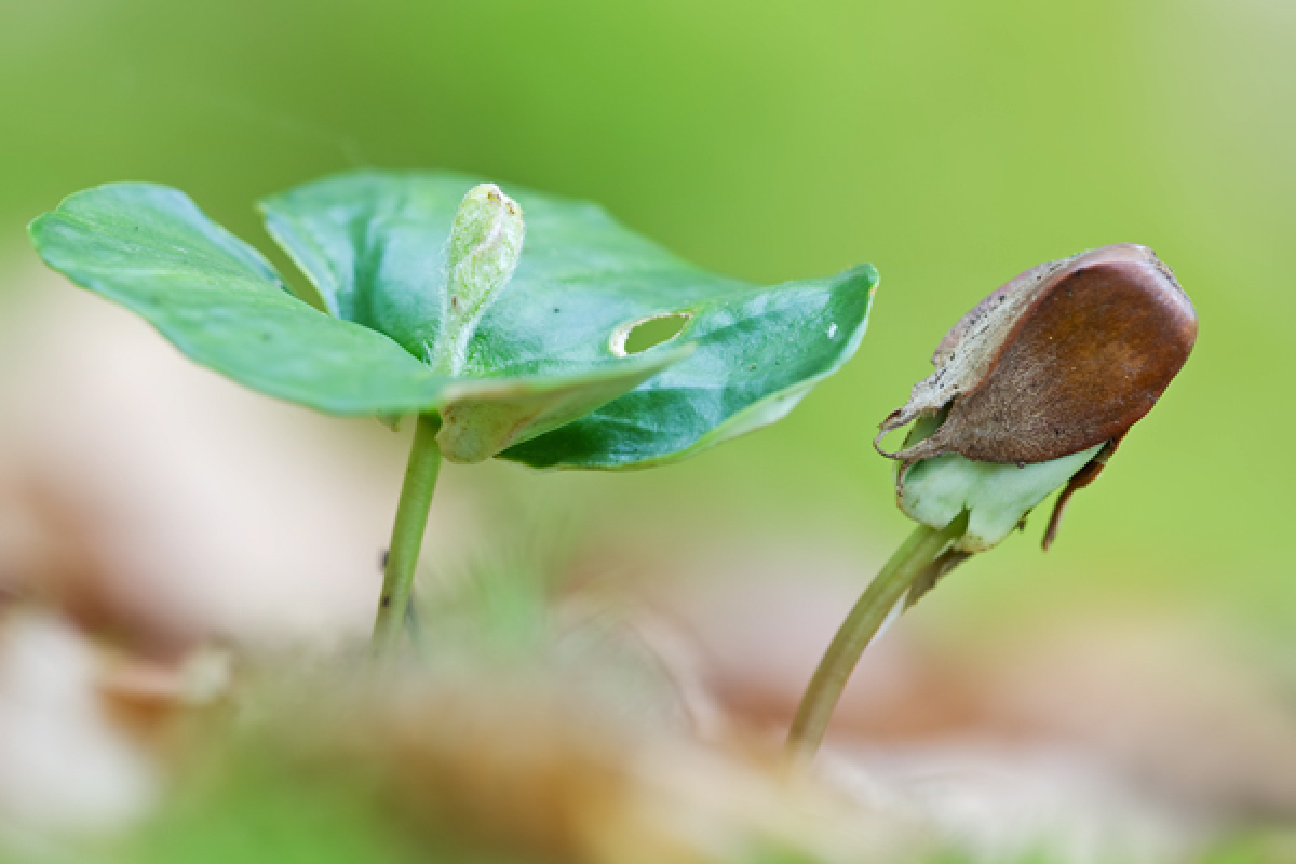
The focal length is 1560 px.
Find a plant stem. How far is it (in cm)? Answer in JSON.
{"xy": [862, 636], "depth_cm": 8.1}
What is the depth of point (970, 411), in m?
0.08
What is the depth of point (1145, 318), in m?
0.07
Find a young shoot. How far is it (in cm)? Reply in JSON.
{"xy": [465, 327], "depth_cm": 8.1}
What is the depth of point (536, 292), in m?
0.09
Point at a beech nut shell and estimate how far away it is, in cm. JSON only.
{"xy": [1055, 361], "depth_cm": 7.4}
